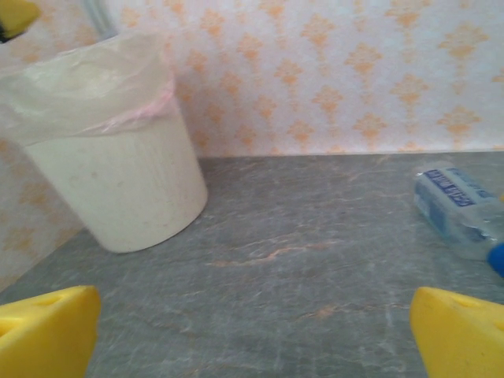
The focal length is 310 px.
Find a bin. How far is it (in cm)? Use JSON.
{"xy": [91, 112], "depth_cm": 38.3}
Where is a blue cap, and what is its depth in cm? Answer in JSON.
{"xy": [492, 257], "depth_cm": 28.1}
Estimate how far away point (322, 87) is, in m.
0.586
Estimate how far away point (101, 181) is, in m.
0.434
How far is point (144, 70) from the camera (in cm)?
41.2
